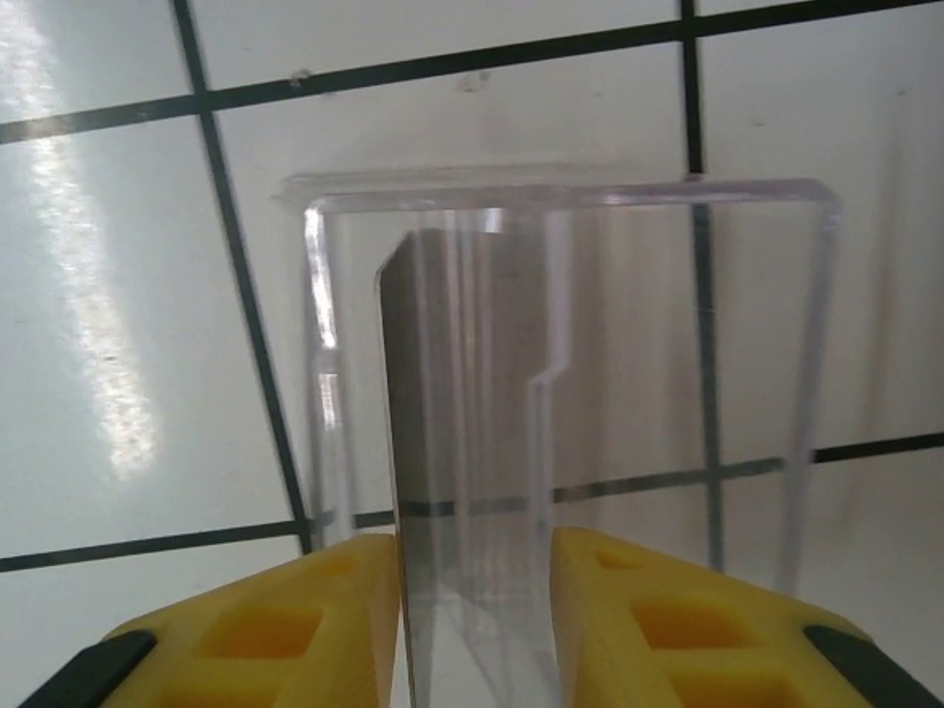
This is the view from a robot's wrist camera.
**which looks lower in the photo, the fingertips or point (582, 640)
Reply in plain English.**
Point (582, 640) is lower in the photo.

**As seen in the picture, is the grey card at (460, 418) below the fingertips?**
No.

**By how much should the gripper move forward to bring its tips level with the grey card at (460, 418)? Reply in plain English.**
Close to 5.2 cm.

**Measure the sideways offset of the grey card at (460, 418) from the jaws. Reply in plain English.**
That's 0.2 cm to the left.

